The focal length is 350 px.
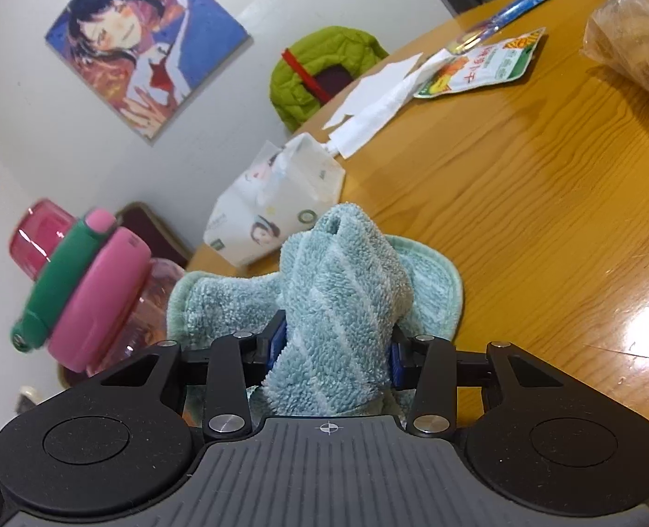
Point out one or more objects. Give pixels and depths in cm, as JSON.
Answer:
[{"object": "bunched teal cloth", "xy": [340, 286], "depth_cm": 10.8}]

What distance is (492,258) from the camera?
0.172 metres

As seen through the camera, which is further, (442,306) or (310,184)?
(310,184)

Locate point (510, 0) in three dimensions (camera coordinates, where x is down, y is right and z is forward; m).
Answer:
(-0.415, 0.295, 0.372)

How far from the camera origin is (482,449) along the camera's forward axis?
51 millimetres

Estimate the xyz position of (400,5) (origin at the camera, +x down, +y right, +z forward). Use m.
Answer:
(-1.202, 0.352, 1.267)

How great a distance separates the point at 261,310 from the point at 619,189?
185 millimetres

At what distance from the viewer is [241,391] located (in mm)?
69

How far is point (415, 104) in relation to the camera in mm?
368

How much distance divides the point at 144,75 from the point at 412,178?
1.550m

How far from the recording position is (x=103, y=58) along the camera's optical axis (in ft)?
3.835

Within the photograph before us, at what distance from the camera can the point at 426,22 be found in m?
1.318

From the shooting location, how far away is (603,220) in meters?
0.129

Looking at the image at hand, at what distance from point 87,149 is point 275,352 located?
1842mm

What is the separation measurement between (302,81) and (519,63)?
1.173 metres

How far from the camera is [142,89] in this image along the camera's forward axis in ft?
4.259

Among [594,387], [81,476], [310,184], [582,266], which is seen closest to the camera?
[81,476]

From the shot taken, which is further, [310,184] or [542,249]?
[310,184]
